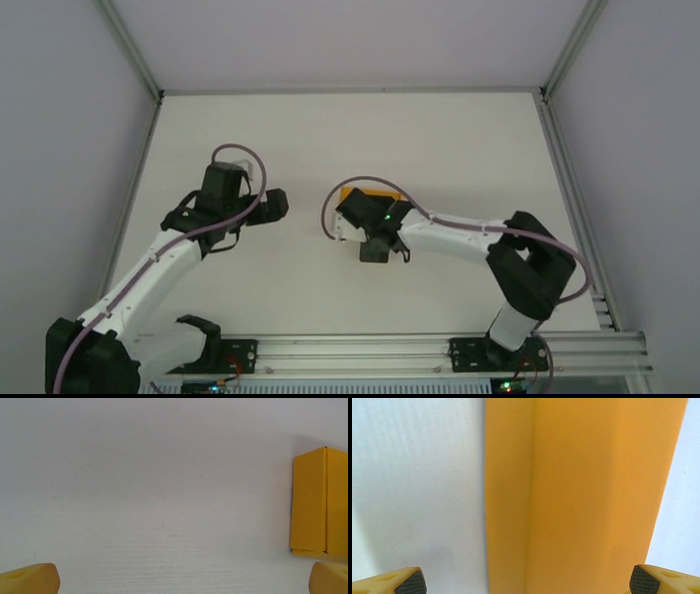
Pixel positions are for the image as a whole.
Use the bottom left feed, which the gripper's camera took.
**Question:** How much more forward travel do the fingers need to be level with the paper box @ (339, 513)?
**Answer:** 12.3 cm

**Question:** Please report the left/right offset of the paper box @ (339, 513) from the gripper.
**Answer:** 14.5 cm to the right

